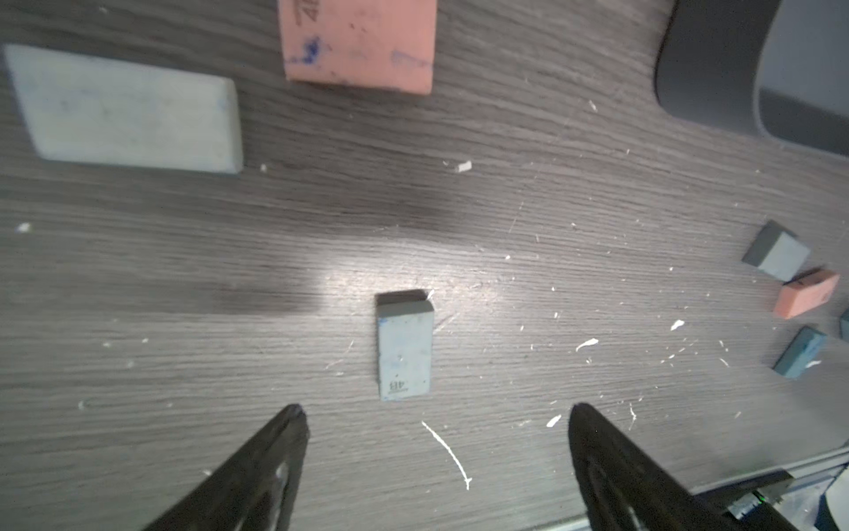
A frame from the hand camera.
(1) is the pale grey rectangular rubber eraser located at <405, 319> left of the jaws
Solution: yep
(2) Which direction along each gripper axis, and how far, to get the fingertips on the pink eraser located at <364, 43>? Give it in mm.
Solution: 21 mm to the left; 101 mm up; 44 mm forward
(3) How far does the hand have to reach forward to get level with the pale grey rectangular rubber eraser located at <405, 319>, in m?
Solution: 0.041 m
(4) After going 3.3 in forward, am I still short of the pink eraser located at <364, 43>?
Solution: nope
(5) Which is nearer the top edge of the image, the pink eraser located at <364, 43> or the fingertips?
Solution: the pink eraser located at <364, 43>
